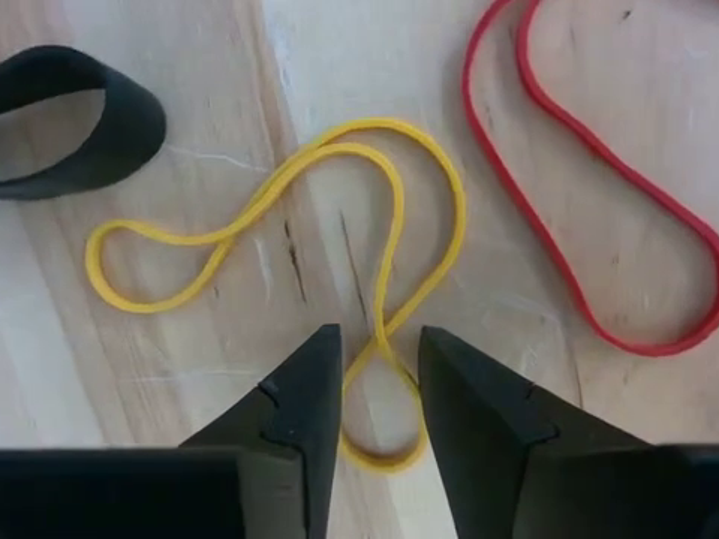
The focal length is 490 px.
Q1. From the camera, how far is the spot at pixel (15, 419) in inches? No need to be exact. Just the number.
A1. 5

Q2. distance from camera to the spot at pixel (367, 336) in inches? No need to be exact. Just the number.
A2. 5

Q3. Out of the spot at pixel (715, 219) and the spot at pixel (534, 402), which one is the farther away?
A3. spot at pixel (715, 219)

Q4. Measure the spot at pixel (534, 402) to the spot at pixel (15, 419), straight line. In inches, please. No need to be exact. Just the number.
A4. 5

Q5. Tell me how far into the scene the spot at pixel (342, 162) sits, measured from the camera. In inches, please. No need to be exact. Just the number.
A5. 4

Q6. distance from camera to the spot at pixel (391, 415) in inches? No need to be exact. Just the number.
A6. 5

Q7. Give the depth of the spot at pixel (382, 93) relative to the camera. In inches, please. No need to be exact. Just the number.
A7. 4

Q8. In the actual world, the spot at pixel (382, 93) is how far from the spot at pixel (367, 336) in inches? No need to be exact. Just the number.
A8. 2

